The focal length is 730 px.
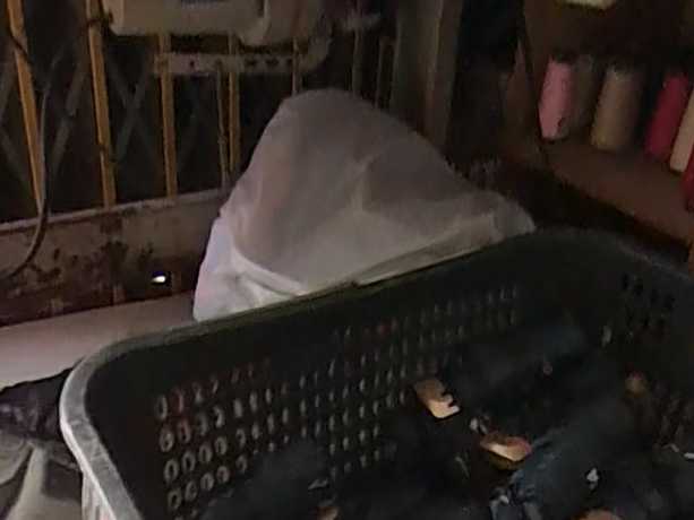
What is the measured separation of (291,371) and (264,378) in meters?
0.026

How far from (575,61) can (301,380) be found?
53.6 cm

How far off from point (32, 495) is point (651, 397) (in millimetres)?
558

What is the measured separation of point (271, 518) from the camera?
2.004 ft

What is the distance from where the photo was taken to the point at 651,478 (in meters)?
0.596

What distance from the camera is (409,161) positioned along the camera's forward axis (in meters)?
0.914

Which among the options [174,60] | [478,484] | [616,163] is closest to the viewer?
[478,484]

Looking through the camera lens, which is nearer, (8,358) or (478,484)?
(478,484)

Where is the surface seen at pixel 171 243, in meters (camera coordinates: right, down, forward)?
(-0.227, -0.021, 0.939)

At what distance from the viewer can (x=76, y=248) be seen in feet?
3.008

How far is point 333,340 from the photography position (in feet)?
2.091

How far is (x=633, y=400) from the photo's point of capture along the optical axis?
2.112ft

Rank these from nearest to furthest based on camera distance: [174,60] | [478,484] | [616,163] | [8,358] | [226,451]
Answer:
[226,451] < [478,484] < [174,60] < [616,163] < [8,358]

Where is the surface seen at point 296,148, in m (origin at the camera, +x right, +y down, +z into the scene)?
(-0.060, -0.130, 0.850)

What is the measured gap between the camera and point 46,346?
1.122 meters

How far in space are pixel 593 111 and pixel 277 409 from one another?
0.580 m

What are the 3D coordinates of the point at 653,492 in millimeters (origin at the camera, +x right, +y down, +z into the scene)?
(250, 190, 592)

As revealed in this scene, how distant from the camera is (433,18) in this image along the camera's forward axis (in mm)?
916

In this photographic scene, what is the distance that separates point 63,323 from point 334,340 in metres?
0.662

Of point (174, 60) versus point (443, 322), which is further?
point (174, 60)

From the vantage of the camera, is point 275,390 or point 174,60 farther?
point 174,60

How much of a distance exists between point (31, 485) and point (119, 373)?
0.213 meters

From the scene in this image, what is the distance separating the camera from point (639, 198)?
95.2 centimetres
